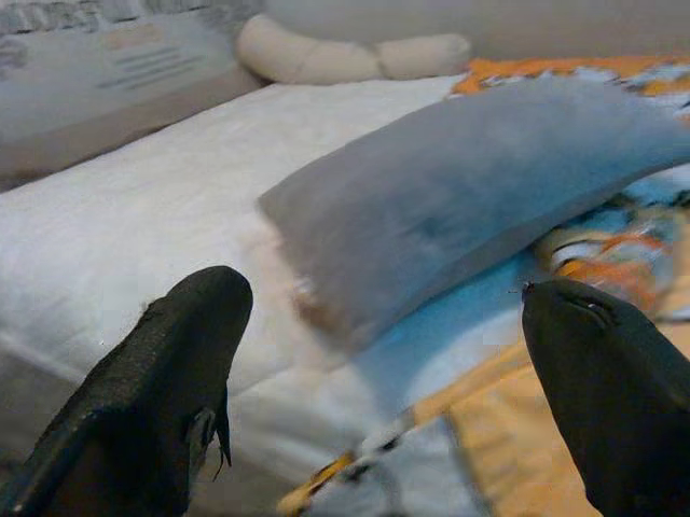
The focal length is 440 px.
The camera sees pixel (443, 345) at a depth of 0.384 meters.
The camera sees pixel (195, 416) at a depth of 0.072 meters.
The camera sees pixel (481, 256) at a depth of 0.390 meters.
The camera sees pixel (240, 180) at a depth of 0.791 meters.
